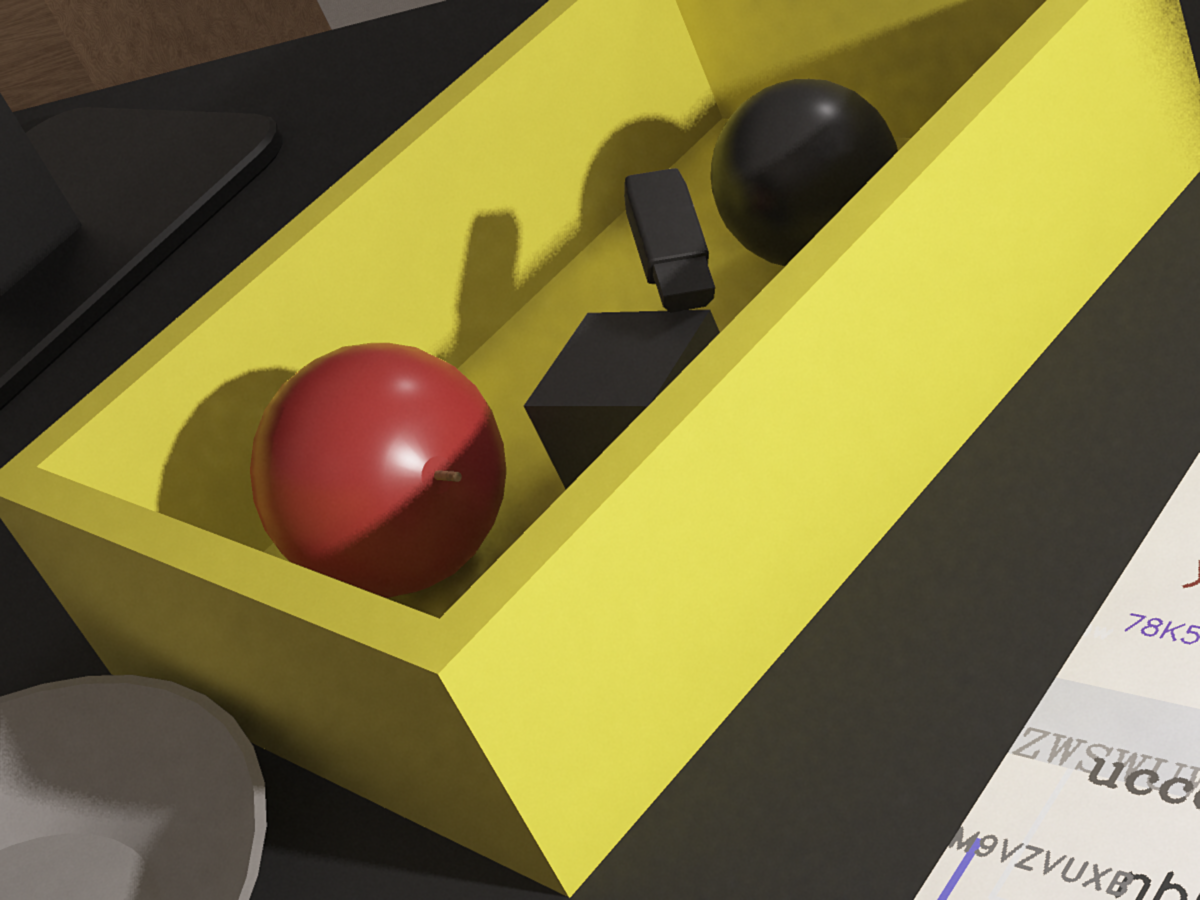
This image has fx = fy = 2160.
Q1. how much further is the plug seen at <669, 239> than the surface at <495, 748> from the cam
A1. It's 4.8 inches farther away.

Q2. How far away does the ball seen at <795, 163> sit from the point where this was shot?
A2. Maybe 24.4 inches.

Q3. Distance of the surface at <1156, 830> from the lens?
A3. 17.7 inches or so.

Q4. If you measured straight from the ball seen at <795, 163> to the plug seen at <669, 239> with a ruler, what would you get?
A4. Approximately 2.0 inches.

